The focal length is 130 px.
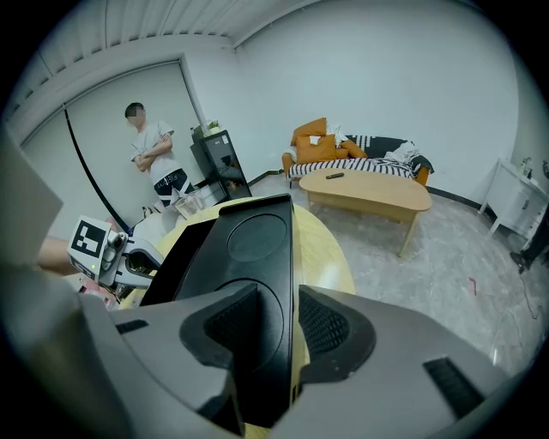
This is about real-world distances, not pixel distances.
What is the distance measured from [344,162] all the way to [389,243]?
3.458 feet

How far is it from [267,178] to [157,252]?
2572 millimetres

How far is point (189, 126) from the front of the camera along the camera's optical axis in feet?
4.864

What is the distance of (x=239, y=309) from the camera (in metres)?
0.078

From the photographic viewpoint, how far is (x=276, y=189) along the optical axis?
82.35 inches

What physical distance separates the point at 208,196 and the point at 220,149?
2.789 feet

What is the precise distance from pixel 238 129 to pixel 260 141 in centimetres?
51.4

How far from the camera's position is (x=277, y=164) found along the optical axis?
2553 mm

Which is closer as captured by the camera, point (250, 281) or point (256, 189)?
point (250, 281)

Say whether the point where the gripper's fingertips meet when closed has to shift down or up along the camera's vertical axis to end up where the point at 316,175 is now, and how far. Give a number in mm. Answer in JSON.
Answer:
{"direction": "up", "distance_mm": 457}

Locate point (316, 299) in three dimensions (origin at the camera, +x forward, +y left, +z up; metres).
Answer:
(0.080, -0.028, -0.055)

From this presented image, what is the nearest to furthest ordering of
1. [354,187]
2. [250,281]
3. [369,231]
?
1. [250,281]
2. [354,187]
3. [369,231]

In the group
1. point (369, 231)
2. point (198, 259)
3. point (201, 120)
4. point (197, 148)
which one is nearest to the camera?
point (198, 259)

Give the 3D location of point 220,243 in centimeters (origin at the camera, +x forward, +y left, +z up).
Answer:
(14.7, 6.7, -2.8)

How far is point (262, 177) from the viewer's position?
264.0 cm

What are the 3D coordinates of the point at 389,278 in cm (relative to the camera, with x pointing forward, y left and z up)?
(69.8, -79.5, -40.4)

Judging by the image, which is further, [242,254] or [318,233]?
[318,233]

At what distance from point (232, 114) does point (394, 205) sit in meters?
2.465

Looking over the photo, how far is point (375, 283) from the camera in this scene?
28.15 inches

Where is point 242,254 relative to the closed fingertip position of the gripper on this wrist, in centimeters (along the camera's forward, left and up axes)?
(2.8, 2.9, 1.7)

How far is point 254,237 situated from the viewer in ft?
0.474

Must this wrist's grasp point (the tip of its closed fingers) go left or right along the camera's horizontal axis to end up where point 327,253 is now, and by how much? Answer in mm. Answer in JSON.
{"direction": "right", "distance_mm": 86}

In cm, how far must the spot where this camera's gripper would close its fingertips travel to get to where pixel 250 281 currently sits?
2.0

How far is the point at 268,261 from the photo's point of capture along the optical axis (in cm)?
12.0

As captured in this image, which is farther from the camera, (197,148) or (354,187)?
(197,148)

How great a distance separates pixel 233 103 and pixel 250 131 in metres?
0.583

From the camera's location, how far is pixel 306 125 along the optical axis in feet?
5.246
